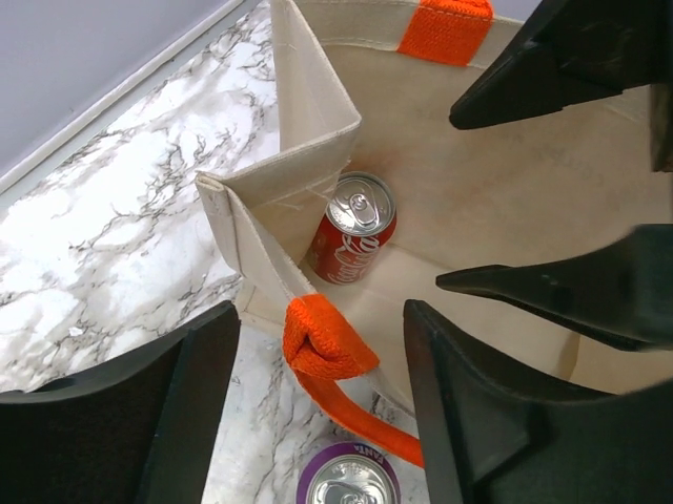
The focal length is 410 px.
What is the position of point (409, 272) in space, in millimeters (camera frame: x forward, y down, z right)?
(411, 15, 69)

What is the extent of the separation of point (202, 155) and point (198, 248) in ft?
0.35

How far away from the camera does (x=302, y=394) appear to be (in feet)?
1.21

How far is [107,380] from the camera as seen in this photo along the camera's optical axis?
0.249ft

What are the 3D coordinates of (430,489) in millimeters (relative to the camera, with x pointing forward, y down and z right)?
(110, 62, 24)

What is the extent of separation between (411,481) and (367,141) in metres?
0.28

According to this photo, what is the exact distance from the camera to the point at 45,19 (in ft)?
1.21

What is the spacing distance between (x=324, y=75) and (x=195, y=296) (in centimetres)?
27.2

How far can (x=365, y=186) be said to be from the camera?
313 millimetres

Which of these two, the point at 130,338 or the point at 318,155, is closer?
the point at 318,155

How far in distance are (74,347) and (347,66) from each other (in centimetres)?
33.4

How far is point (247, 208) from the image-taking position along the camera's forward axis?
6.74 inches

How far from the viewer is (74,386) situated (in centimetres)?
7.2

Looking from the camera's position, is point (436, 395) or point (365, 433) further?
point (365, 433)

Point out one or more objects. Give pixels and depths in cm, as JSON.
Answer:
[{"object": "knotted orange handle", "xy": [364, 414], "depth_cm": 24.5}]

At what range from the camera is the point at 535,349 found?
0.39m

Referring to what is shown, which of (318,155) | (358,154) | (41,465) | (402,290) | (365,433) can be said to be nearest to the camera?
(41,465)

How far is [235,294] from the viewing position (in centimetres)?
39.3
